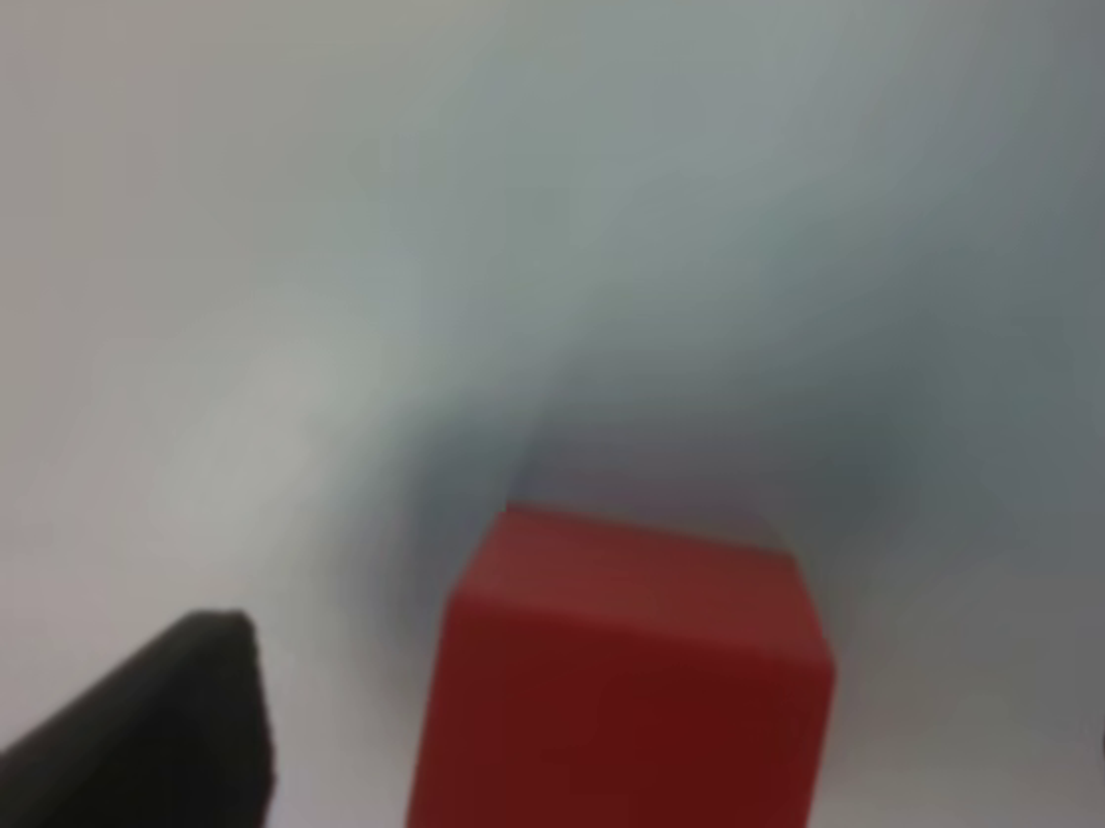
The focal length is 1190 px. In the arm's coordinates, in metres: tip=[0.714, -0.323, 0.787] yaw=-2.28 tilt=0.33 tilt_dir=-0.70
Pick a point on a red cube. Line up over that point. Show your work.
Red cube: pixel (635, 678)
Going straight down, the gripper lands at: (671, 646)
Gap right in the picture ≈ -0.004 m
Gap up in the picture ≈ -0.003 m
Picture right, in the arm's axes = (cos(yaw), sin(yaw)) = (cos(-2.28), sin(-2.28)) = (-0.651, -0.759)
Picture up, in the arm's axes = (-sin(yaw), cos(yaw)) = (0.759, -0.651)
Move = gap right × picture right + gap up × picture up = -0.004 × (-0.651, -0.759) + (-0.003) × (0.759, -0.651) = (0.000, 0.005) m
Goal = tip + move = (0.714, -0.323) + (0.000, 0.005) = (0.714, -0.318) m
Length of the move = √(0.000² + 0.005²) = 0.005 m
Lined up to begin with (within 0.02 m)? 0.005 < 0.02, so yes
